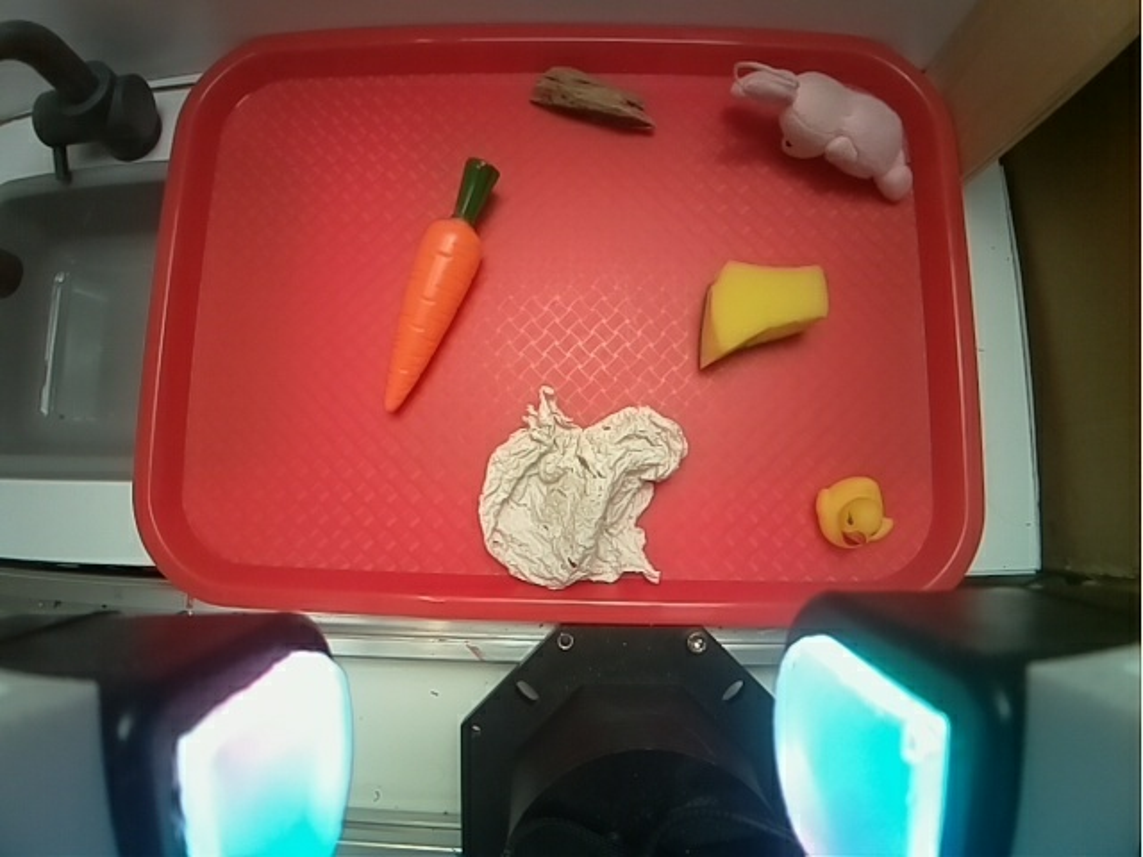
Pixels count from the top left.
> Does the yellow sponge located at (761, 309) measure less than 9 centimetres from side to side?
[A] Yes
[B] No
[A]
> Please tell me the depth of the yellow sponge located at (761, 309) as seen from the camera.
[A] 40 centimetres
[B] 28 centimetres
[B]
> Does the yellow duck located at (852, 515) fit in 1 centimetre of space side to side?
[A] Yes
[B] No
[B]
> Please estimate how far the yellow sponge located at (761, 309) lies from the red tray located at (179, 518).
[A] 20 centimetres
[B] 31 centimetres
[B]
> Q: distance between the grey sink located at (74, 338) and the toy carrot located at (436, 288)?
[A] 87 centimetres
[B] 22 centimetres
[C] 44 centimetres
[B]
> how far apart the pink plush animal located at (831, 125) and the crumpled white paper located at (575, 491)
[A] 14 centimetres
[B] 22 centimetres
[B]
